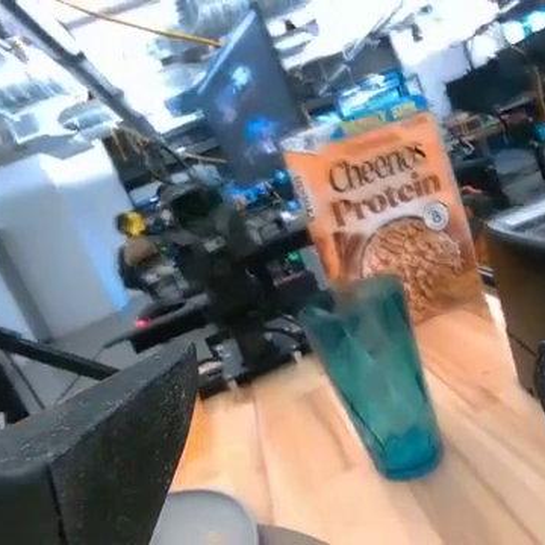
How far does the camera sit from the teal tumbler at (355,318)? approx. 37.5 cm
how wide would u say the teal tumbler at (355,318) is approx. 7.1 cm
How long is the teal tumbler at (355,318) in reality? approx. 16.7 cm
